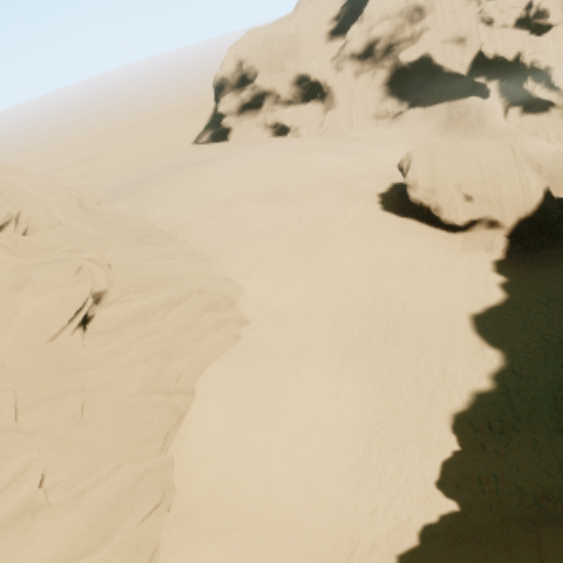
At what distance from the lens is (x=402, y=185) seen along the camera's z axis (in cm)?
4037

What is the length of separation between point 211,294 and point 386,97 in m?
51.0

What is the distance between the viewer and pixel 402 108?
64947 millimetres

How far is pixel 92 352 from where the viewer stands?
18290 mm

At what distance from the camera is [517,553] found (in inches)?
619

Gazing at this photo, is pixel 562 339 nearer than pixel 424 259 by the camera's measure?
Yes

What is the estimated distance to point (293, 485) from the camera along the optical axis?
18.5 meters

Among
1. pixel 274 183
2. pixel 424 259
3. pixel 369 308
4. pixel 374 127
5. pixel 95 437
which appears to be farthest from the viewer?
pixel 374 127

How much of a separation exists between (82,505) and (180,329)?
9.59m

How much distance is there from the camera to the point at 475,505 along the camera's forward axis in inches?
699

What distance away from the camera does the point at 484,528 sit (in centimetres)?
1692

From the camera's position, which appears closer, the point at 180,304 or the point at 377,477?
the point at 377,477

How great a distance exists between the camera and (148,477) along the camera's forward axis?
14.0 m

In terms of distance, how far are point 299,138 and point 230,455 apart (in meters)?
60.7

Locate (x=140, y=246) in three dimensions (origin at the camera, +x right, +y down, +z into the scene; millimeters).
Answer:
(-8082, -2158, 30764)

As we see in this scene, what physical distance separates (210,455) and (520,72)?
50049mm

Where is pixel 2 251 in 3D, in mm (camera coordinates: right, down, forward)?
(-9111, -1071, 17644)

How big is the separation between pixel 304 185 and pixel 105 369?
27643 millimetres

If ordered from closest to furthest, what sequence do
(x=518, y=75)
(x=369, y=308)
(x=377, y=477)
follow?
(x=377, y=477), (x=369, y=308), (x=518, y=75)

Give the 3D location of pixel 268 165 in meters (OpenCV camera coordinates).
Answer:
(-1.19, -11.16, 49.35)

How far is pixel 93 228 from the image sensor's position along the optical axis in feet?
94.7

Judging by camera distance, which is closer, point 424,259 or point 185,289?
point 185,289

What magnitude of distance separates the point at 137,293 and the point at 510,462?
16.1 meters
